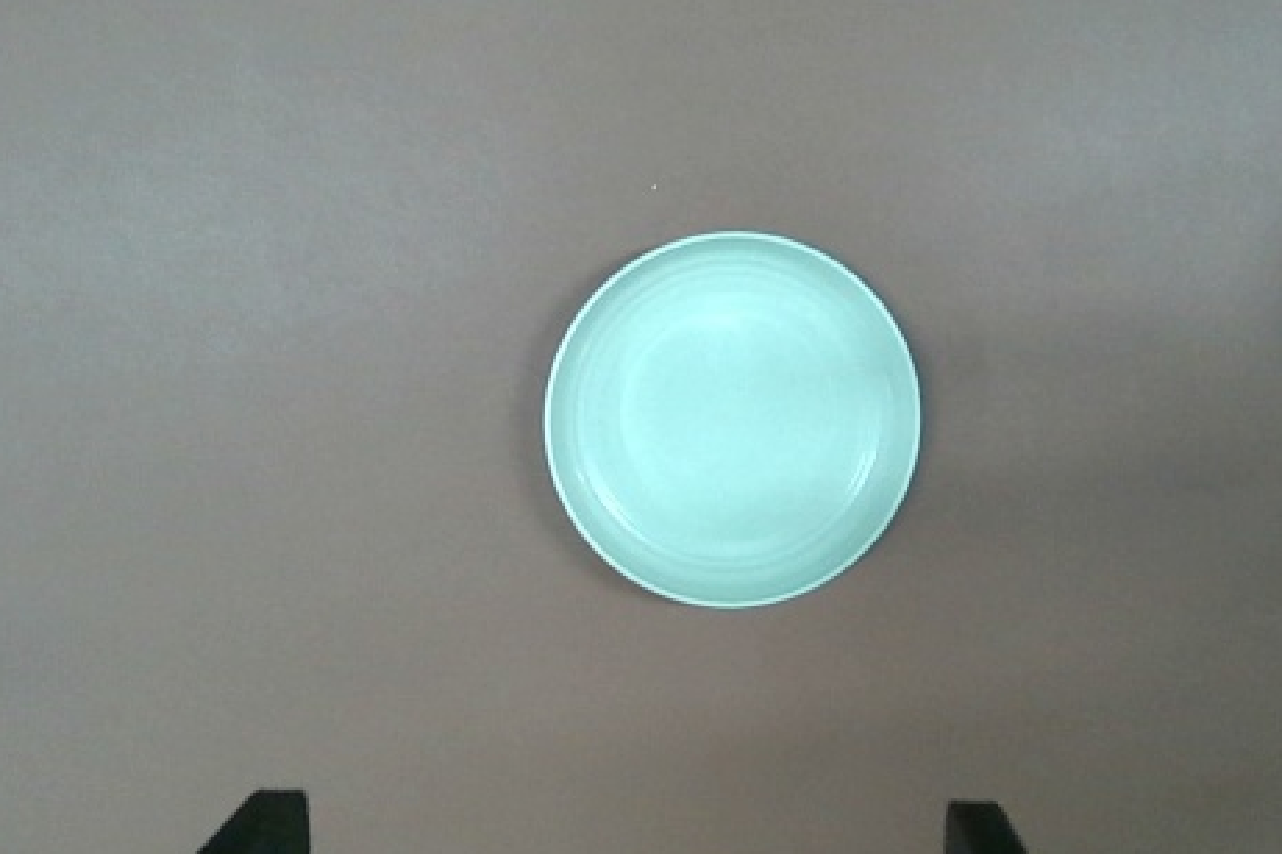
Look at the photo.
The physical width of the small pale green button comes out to 185 millimeters.
